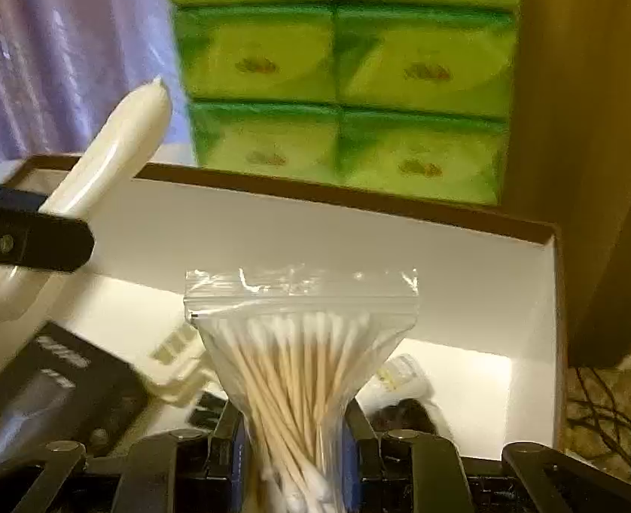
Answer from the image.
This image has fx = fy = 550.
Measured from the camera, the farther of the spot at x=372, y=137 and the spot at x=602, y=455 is the spot at x=602, y=455.
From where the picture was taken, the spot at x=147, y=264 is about 39.0 centimetres away.
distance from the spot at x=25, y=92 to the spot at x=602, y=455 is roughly 141.4 centimetres
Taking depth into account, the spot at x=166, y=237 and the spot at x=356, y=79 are 18.1 centimetres apart.
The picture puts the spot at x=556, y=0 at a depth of 45.4 centimetres.
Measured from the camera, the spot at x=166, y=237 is 36.2 centimetres away.
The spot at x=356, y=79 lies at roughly 40.6 centimetres from the camera.
